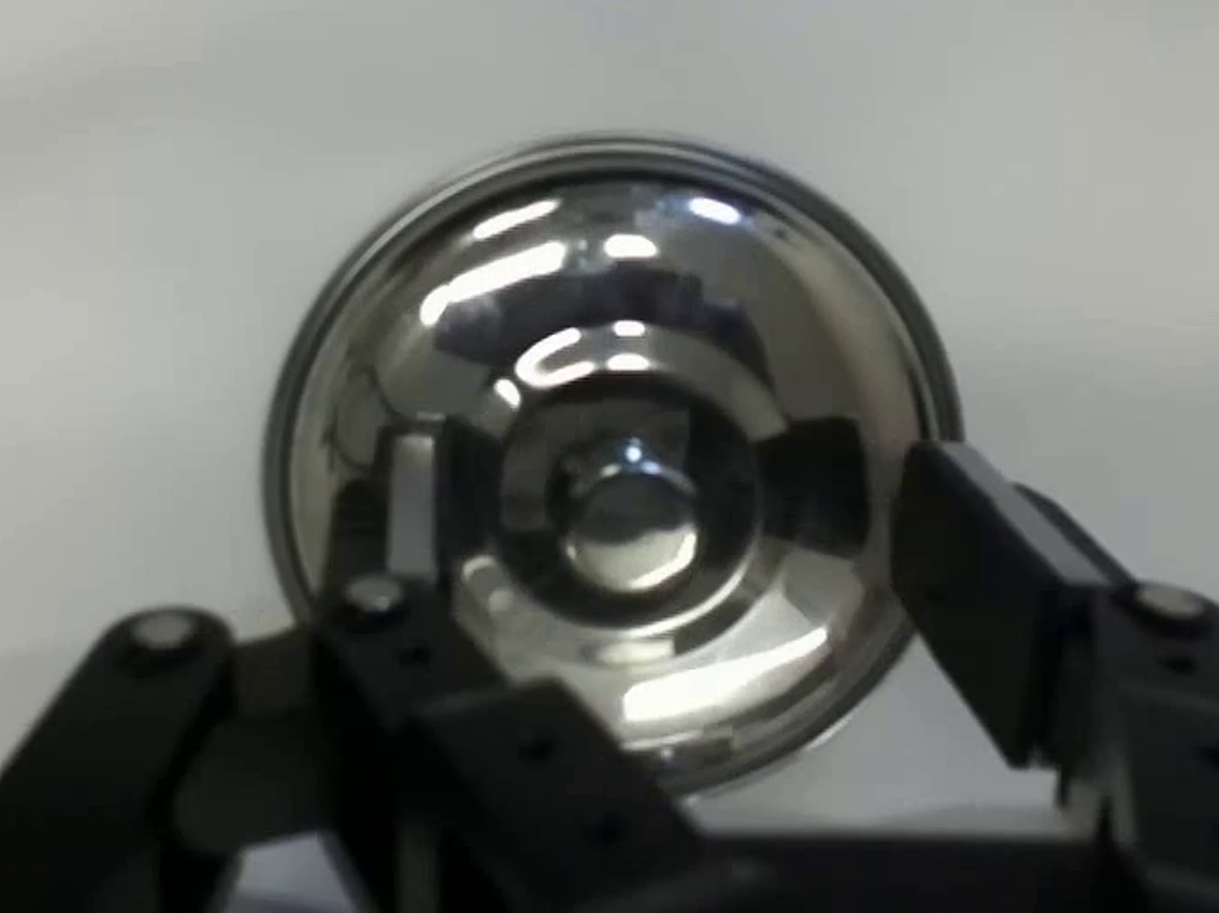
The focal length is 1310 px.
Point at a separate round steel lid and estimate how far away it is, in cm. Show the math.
Pixel: (618, 366)
Edges: (326, 290), (886, 555)
Apparent size = √((886 - 326)² + (555 - 290)²) = 620 px
Real size ≈ 8.4 cm
Depth = focal length · real size / apparent size = 1310 · 8.4 / 620 = 17.7 cm
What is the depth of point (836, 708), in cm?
18.1
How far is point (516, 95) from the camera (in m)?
0.180
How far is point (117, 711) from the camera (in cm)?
10.5
